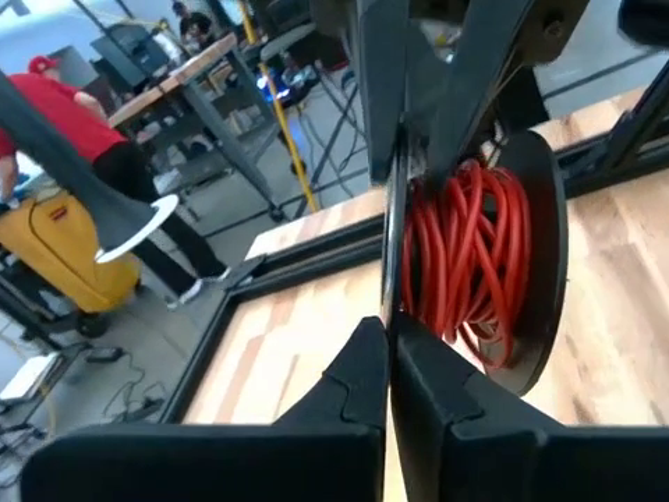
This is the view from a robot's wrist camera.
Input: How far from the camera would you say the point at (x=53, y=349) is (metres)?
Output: That's 2.681 metres.
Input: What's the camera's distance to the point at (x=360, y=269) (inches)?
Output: That's 23.0 inches.
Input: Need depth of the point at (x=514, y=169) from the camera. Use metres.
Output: Estimated at 0.125 metres.
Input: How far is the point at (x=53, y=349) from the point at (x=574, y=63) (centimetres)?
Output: Estimated: 336.0 centimetres.
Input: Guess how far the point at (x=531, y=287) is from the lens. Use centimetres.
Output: The depth is 11.2 centimetres.
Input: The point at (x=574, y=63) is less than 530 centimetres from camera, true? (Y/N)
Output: Y
